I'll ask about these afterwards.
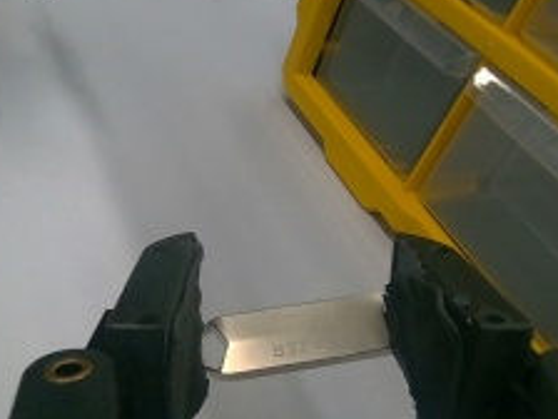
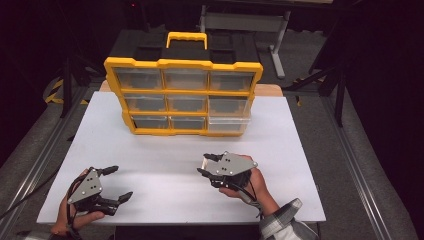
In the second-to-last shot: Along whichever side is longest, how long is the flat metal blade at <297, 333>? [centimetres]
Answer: 3.2 cm.
